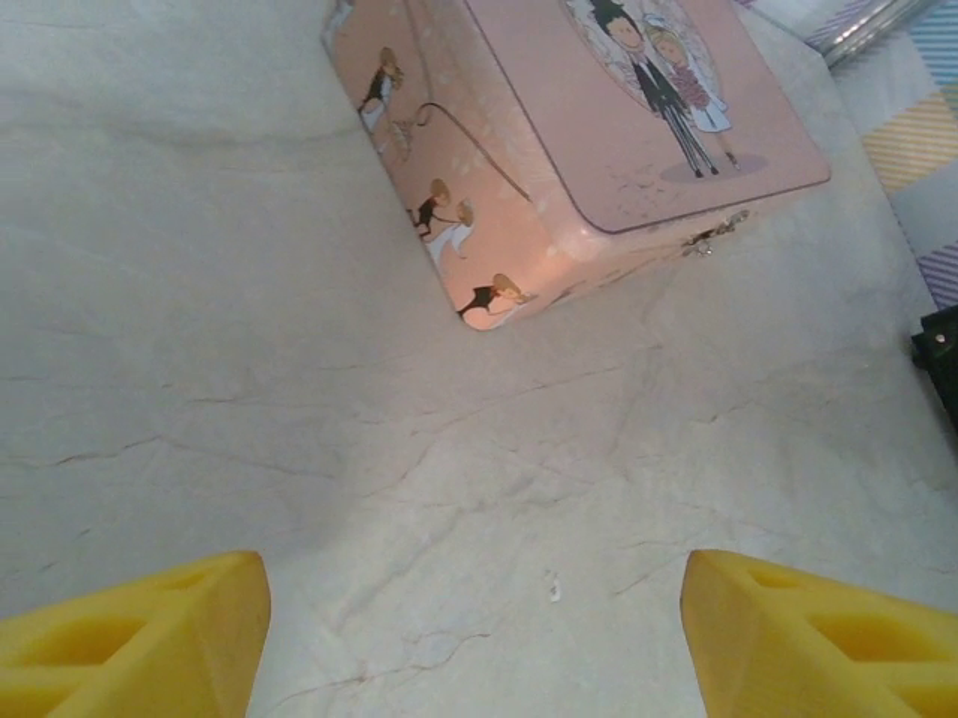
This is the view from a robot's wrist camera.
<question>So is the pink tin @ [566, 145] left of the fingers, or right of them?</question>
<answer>right</answer>
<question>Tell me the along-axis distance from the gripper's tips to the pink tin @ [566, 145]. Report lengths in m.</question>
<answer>0.160 m</answer>
